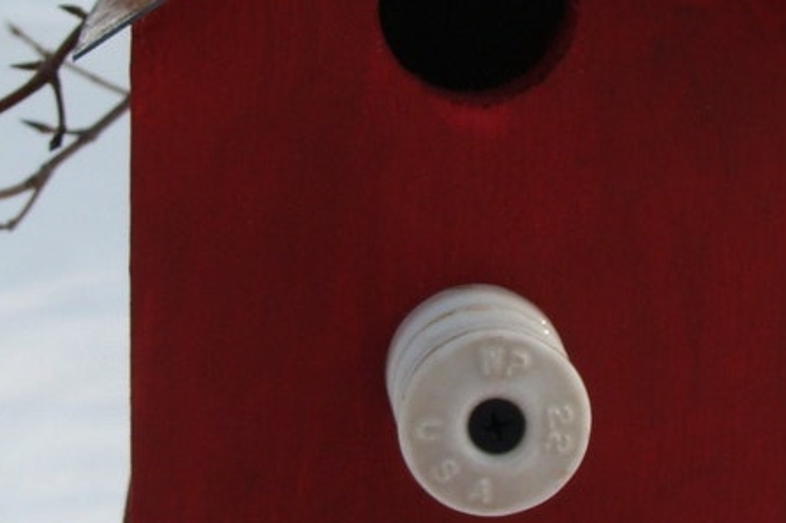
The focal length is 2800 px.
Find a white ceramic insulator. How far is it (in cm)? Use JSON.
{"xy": [487, 402], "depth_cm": 53.4}
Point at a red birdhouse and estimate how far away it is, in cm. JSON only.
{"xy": [473, 257], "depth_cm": 56.1}
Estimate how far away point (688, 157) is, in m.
0.564
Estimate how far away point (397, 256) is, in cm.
56.0
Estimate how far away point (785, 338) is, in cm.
57.8
